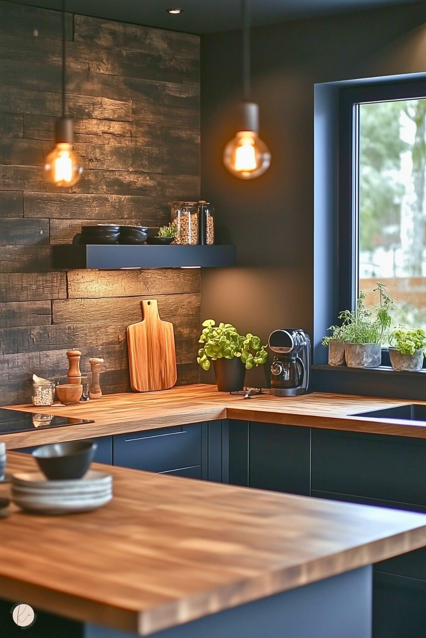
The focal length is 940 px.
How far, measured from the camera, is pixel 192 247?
183 inches

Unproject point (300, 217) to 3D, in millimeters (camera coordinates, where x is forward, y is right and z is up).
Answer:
(4637, 435, 502)

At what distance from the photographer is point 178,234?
4730mm

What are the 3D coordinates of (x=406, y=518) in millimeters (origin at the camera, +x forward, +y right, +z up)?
(2066, 426, -440)

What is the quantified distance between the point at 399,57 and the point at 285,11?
592 millimetres

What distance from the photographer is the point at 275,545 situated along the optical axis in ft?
5.95

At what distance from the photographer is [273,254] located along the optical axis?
4.75 m

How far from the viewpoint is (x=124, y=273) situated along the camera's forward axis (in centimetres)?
470

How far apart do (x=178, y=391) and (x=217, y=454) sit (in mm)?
645

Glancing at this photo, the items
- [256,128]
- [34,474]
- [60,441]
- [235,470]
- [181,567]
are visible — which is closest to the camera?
[181,567]

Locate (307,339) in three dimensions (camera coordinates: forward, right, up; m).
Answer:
(4.51, 0.45, -0.10)

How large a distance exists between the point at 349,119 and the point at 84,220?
141 cm

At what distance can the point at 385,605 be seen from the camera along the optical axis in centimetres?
373

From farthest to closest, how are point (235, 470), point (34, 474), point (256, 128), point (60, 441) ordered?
point (235, 470), point (60, 441), point (256, 128), point (34, 474)

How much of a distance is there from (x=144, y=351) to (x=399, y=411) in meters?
1.33

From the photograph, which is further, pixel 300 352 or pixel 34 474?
pixel 300 352

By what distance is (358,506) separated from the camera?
2.19m

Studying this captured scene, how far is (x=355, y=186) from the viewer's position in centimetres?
468

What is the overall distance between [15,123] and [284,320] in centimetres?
162

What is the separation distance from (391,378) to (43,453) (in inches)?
100

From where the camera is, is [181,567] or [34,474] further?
[34,474]

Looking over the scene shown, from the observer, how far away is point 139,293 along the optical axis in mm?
4762

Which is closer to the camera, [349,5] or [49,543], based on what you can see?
[49,543]
